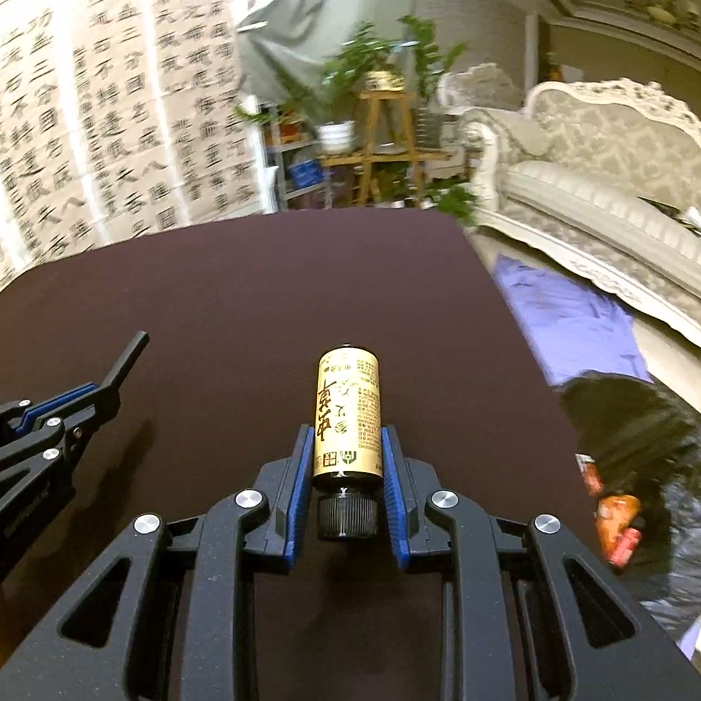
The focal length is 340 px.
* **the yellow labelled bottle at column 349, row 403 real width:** 2.2 centimetres
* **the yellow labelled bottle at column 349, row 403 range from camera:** 11.5 centimetres
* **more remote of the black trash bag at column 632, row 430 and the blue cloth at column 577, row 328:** the blue cloth
